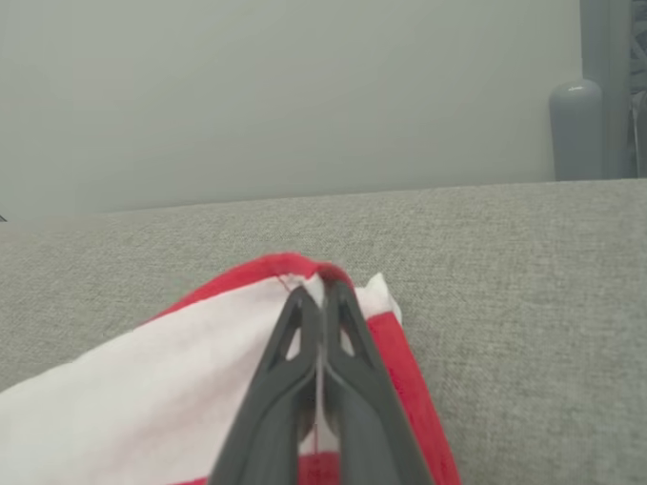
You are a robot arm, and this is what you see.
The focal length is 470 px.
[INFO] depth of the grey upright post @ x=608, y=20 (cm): 33
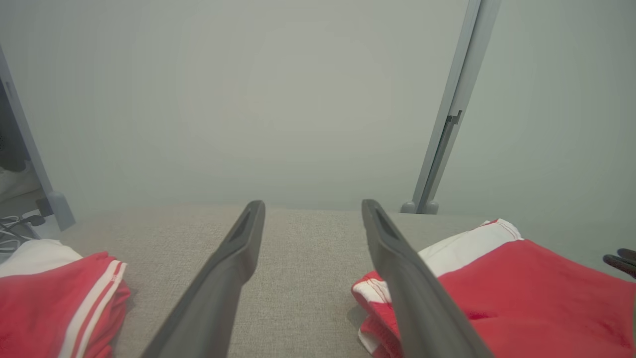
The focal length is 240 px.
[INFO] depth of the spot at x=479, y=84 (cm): 59
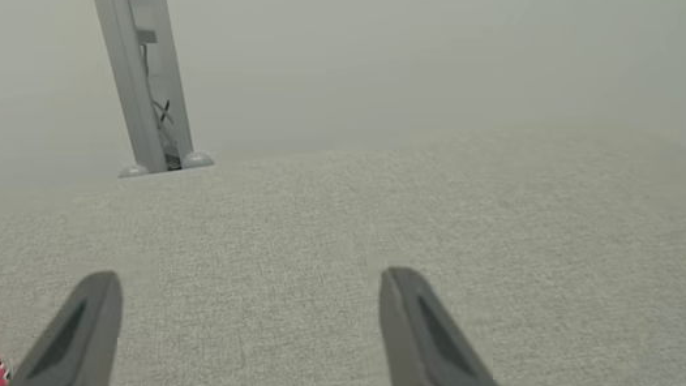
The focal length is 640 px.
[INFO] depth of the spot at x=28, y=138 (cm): 69
